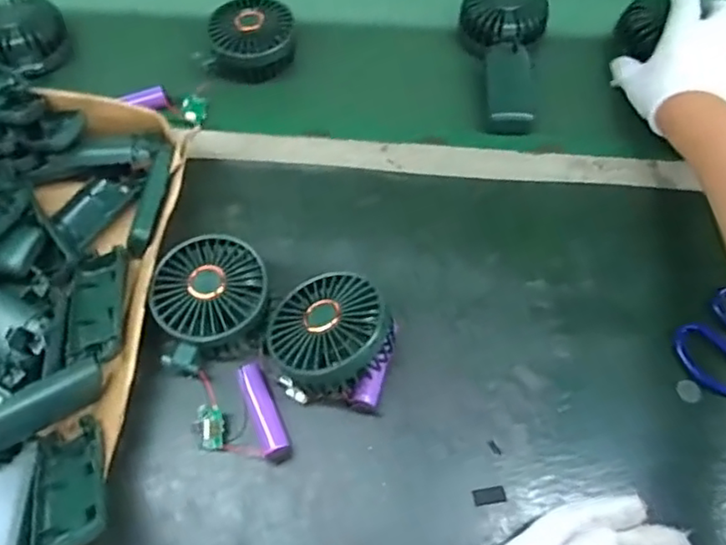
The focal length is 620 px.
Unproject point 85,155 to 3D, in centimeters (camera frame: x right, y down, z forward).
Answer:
(-23.2, -9.8, 51.2)

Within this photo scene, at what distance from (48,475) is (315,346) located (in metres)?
0.194

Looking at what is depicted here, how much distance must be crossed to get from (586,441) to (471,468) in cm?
8.4

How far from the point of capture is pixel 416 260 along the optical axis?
1.668ft

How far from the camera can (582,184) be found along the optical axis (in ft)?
1.776

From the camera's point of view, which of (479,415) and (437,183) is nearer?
(479,415)

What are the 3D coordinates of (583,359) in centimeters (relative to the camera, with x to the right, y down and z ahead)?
(16.4, 6.4, 46.5)

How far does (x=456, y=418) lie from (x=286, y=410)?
12.4cm

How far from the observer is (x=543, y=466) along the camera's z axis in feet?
1.429

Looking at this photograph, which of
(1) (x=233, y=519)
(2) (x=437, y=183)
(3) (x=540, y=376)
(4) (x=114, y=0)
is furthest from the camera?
(4) (x=114, y=0)

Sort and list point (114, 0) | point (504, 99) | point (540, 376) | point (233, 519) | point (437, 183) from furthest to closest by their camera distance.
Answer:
point (114, 0) → point (504, 99) → point (437, 183) → point (540, 376) → point (233, 519)

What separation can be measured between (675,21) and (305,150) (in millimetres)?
353

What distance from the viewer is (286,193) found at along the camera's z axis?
51.8 cm

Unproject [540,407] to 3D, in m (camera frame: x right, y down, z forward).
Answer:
(0.129, 0.098, 0.453)

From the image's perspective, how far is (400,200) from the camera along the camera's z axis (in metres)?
0.526

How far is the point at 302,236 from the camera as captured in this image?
510mm

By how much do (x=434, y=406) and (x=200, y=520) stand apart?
18.1 cm

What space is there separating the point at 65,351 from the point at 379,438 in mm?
236

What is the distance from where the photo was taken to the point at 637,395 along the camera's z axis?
0.462 m

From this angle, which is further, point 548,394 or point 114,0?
point 114,0

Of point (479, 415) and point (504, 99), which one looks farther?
point (504, 99)

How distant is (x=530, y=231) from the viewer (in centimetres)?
52.4

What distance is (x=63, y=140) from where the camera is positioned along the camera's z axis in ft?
1.639
